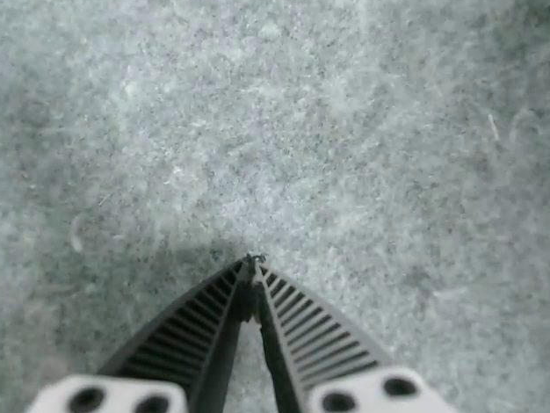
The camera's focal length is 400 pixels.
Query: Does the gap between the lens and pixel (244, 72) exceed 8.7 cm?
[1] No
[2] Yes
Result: 2
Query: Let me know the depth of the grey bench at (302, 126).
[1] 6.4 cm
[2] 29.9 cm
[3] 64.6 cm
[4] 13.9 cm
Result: 4
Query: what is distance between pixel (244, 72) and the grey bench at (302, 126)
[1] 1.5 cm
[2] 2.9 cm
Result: 2
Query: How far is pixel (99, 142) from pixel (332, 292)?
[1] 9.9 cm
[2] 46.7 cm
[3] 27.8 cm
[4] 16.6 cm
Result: 1
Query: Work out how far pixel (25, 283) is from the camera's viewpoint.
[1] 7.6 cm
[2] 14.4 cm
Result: 2
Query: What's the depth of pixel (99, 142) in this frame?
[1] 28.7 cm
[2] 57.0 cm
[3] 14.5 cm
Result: 3
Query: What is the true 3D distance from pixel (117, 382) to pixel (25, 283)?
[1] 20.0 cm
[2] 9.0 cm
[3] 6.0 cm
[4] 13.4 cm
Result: 2
